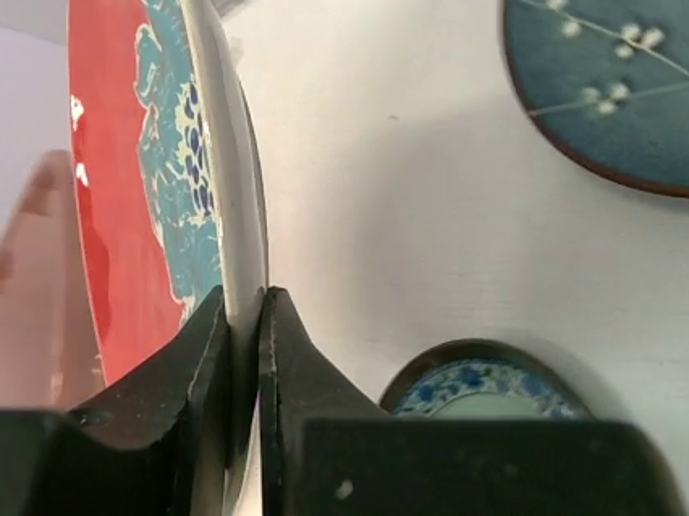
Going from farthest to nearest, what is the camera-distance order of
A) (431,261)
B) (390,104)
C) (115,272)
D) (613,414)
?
1. (390,104)
2. (431,261)
3. (613,414)
4. (115,272)

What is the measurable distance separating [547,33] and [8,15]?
0.676m

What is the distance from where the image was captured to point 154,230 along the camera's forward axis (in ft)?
0.708

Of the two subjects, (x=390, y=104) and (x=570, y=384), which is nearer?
(x=570, y=384)

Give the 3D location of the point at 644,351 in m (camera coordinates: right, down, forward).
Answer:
(0.118, 0.037, 0.264)

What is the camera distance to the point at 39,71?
30.33 inches

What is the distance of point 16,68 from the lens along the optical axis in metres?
0.753

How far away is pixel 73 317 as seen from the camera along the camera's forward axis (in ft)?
1.236

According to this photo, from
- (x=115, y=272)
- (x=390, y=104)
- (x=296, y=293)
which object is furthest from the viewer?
(x=296, y=293)

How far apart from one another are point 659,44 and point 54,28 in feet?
2.342

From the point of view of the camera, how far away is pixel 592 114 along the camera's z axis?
0.275 metres

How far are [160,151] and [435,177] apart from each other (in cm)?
20.1

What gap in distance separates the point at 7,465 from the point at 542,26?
31.1 centimetres

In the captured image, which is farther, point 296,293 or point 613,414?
point 296,293

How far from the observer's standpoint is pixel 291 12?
532 mm

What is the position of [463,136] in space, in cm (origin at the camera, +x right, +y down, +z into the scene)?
(6.5, -6.8, 35.8)

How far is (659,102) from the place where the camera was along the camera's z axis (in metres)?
0.261

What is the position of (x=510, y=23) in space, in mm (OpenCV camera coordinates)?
(79, -112, 307)

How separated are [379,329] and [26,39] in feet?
2.142

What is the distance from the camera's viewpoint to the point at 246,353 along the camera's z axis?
0.126 m

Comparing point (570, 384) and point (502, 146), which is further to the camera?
point (502, 146)

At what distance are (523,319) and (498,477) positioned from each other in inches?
11.25

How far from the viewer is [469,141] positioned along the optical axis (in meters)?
0.353
